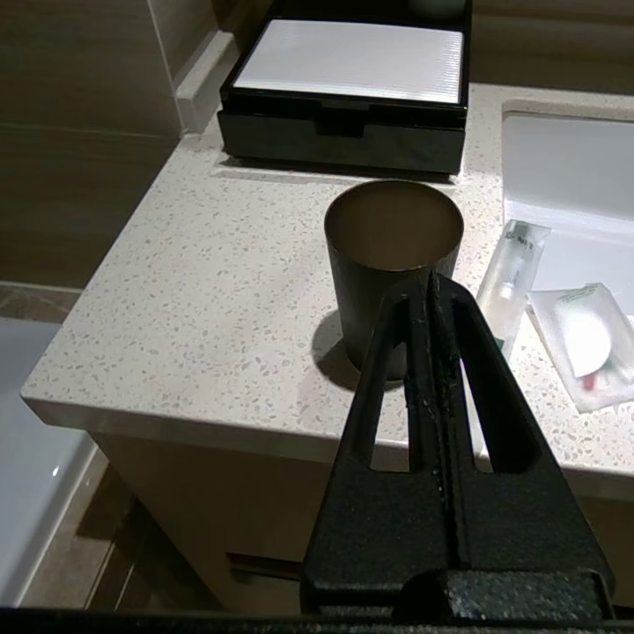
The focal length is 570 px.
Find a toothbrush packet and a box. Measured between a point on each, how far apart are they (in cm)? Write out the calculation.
Toothbrush packet: at (510, 276), depth ≈ 43.9 cm
Box: at (346, 98), depth ≈ 49.8 cm
Offset in the image plane ≈ 20.7 cm
Depth offset = 49.8 − 43.9 = 5.9 cm
Straight-line distance = √(offset in the image plane² + depth offset²) = √(20.7² + 5.9²) = 21.5 cm
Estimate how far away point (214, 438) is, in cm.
37.7
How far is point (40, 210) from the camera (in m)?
0.728
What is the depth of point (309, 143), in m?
0.518
